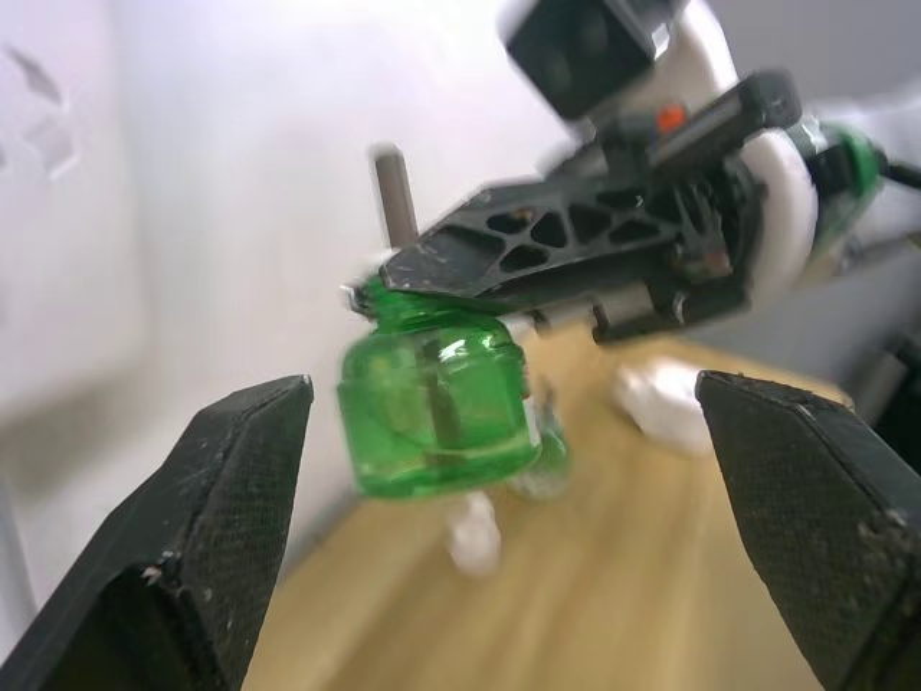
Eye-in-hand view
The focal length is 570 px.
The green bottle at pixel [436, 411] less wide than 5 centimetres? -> yes
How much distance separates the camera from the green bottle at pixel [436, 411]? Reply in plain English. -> From the lens, the green bottle at pixel [436, 411] is about 11.3 centimetres away.
